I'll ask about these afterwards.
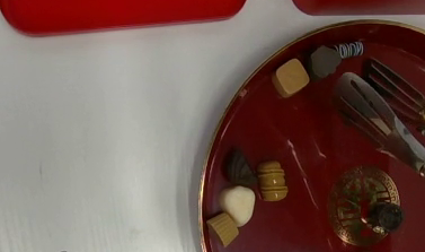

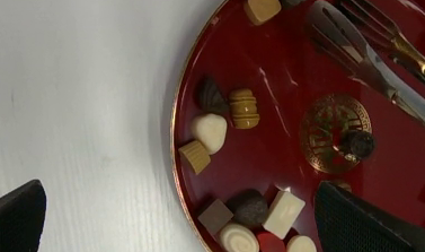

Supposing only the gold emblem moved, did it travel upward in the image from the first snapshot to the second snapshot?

yes

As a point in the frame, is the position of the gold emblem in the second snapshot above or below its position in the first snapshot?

above

